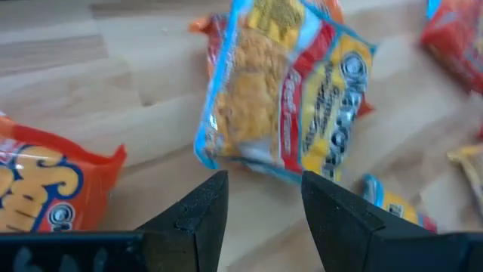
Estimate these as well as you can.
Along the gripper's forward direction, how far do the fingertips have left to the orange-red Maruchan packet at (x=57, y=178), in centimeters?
1.2 centimeters.

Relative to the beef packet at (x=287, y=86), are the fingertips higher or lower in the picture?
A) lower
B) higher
A) lower

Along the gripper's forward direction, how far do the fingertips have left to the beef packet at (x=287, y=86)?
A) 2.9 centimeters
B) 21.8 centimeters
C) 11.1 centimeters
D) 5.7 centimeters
D) 5.7 centimeters

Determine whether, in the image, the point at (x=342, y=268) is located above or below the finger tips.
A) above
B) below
B) below

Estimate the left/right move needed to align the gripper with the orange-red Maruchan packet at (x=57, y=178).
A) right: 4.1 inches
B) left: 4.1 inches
B) left: 4.1 inches

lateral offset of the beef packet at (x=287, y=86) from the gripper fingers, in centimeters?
Right: 1.7 centimeters.

